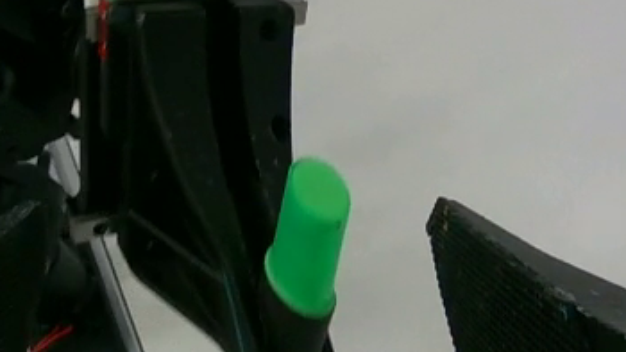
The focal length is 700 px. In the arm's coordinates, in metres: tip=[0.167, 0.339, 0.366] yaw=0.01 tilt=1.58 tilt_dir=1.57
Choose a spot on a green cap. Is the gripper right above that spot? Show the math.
Green cap: at (303, 261)
Spot straight below the gripper: (292, 325)
Error right in the image ≈ 0.008 m
Error up in the image ≈ 0.008 m
Image right, in the arm's axes = (cos(yaw), sin(yaw)) = (cos(0.01), sin(0.01)) = (1.000, 0.010)
Image up, in the arm's axes = (-sin(yaw), cos(yaw)) = (-0.010, 1.000)
Move = error right × image right + error up × image up = 0.008 × (1.000, 0.010) + 0.008 × (-0.010, 1.000) = (0.008, 0.008) m
Target = tip + move = (0.167, 0.339) + (0.008, 0.008) = (0.175, 0.347) m
Distance to move = √(0.008² + 0.008²) = 0.011 m
Lined up (within 0.02 m)? 0.011 < 0.02, so yes
